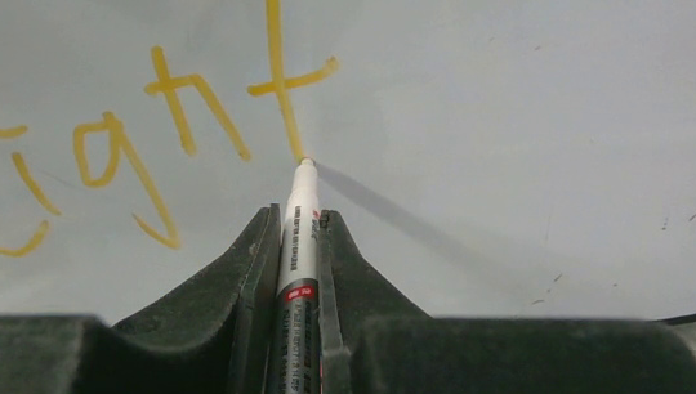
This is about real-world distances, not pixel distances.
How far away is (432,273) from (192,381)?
194 millimetres

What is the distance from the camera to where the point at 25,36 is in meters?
0.158

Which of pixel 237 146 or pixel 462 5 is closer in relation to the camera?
pixel 462 5

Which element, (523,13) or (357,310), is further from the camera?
(523,13)

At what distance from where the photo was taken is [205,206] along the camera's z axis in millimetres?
209

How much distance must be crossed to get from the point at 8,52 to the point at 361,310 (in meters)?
0.144

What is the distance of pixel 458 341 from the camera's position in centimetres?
3.5

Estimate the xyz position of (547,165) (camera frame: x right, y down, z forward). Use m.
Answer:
(0.070, -0.011, 0.201)

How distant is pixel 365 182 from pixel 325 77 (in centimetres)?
4.6

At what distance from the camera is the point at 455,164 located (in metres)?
0.198

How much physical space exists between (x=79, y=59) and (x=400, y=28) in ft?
0.322

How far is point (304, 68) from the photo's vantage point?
0.558ft

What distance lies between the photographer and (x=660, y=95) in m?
0.182

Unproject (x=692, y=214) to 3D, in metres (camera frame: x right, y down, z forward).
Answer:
(0.132, 0.006, 0.221)

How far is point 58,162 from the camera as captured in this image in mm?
192

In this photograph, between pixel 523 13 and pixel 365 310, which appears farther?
pixel 523 13

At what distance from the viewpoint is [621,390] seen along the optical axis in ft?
0.109

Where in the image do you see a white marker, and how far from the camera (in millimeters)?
(303, 197), 159 millimeters
